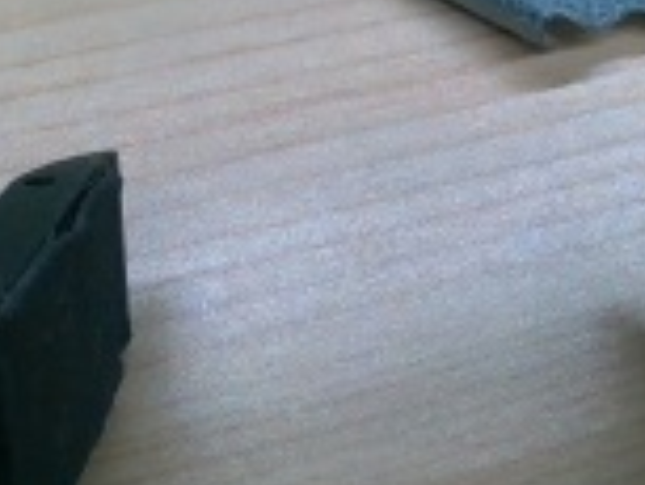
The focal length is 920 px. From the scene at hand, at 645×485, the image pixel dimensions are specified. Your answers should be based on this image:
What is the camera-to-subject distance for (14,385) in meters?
0.066

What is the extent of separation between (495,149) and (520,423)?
0.036m

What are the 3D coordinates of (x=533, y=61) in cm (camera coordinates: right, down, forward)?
(2.9, -2.5, 12.5)

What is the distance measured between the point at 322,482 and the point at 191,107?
5.1 centimetres

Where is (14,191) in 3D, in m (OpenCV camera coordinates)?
(-0.028, -0.005, 0.083)

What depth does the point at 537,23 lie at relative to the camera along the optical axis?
12.1cm

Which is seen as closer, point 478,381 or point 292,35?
point 478,381

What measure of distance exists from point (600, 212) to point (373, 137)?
3.0cm

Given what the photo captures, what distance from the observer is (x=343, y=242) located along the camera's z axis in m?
0.113

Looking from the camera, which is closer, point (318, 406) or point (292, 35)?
point (318, 406)

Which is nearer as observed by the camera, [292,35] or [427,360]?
[427,360]

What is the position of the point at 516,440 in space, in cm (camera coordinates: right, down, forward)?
(2.1, 2.2, 10.2)

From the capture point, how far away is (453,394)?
10.5 cm

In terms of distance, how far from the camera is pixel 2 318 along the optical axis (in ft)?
0.212

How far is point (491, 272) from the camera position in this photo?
0.111 m

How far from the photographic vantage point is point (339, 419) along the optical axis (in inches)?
4.07

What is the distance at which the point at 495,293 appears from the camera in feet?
0.361

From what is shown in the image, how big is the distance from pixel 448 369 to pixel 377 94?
0.126ft

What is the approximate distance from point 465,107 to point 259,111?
0.090 ft

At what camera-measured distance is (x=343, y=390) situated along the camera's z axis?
105 millimetres
